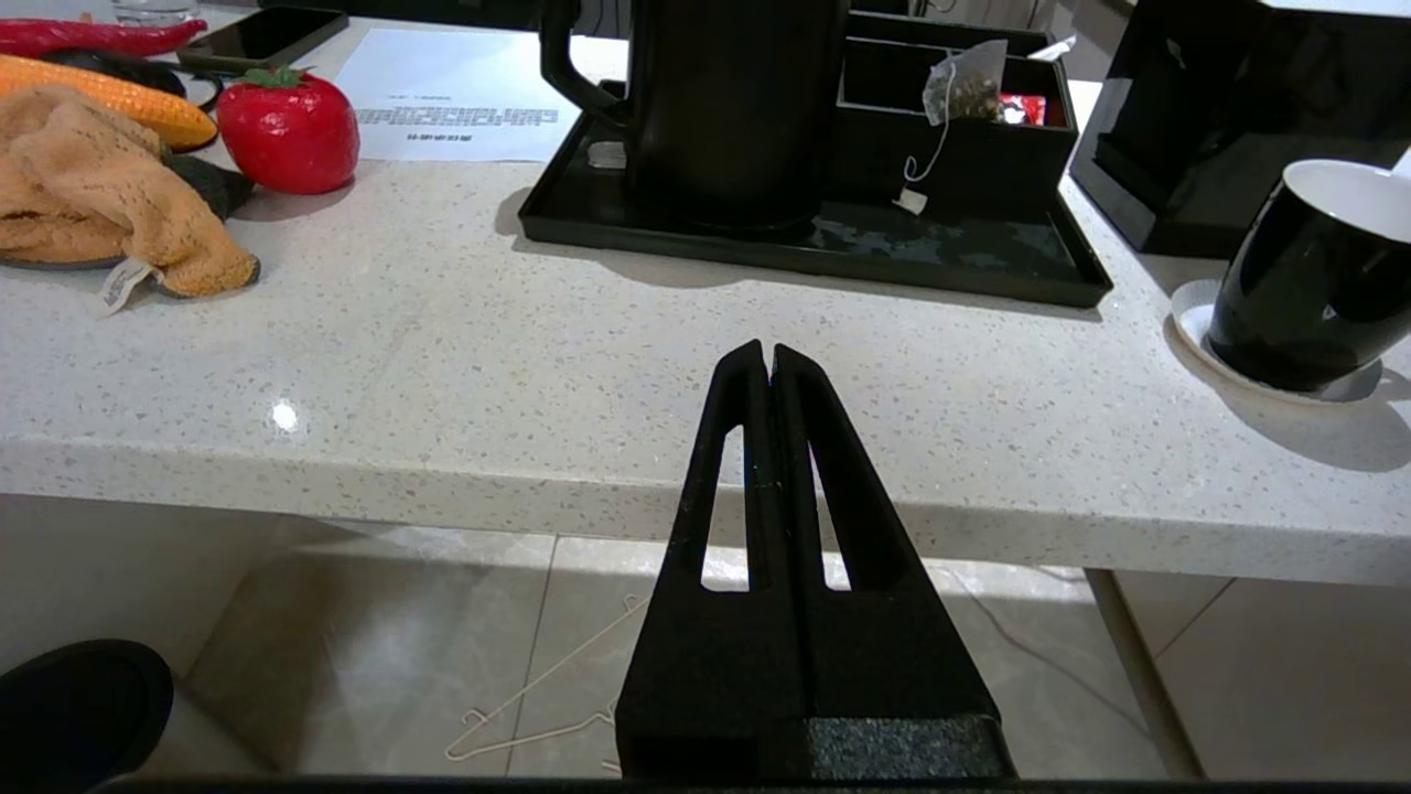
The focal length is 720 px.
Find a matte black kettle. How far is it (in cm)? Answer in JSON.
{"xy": [726, 98], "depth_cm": 40.4}
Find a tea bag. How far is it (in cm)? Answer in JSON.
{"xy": [967, 87], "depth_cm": 45.9}
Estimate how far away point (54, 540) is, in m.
0.80
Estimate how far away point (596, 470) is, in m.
0.30
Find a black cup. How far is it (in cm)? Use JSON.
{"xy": [1312, 287], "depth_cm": 34.5}
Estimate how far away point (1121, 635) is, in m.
1.20
